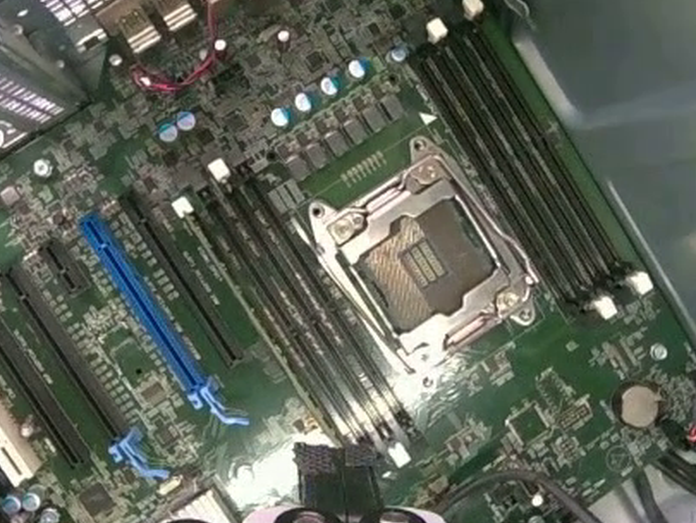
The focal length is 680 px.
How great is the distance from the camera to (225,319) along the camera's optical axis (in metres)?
0.308

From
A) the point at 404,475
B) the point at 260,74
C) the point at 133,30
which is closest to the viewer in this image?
the point at 133,30

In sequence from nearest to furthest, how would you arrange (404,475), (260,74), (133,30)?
(133,30), (260,74), (404,475)

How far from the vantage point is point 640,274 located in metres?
0.318

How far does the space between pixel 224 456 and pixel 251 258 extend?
0.300 ft

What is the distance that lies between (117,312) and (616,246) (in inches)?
9.30

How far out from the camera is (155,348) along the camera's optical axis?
304 millimetres

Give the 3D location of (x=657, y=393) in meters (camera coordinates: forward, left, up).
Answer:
(0.336, -0.147, -0.062)

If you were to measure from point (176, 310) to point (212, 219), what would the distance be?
0.044 metres

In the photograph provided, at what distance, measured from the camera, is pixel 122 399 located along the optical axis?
11.94 inches

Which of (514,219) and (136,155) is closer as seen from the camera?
(136,155)

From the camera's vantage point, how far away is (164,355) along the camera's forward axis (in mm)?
297

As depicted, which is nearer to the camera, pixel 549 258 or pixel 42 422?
pixel 42 422

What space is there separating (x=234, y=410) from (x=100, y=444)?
62 millimetres

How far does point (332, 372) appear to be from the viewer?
315 mm

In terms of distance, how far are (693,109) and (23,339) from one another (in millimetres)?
286

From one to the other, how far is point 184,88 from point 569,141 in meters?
0.182

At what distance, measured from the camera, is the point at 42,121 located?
0.901 ft

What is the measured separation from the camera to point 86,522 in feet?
1.000

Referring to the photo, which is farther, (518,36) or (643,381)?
(643,381)

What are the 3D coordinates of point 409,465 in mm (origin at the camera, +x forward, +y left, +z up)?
(325, -28, -95)

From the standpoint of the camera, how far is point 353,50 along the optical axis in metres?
0.307

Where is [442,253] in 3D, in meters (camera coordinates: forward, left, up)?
(0.317, -0.043, 0.004)
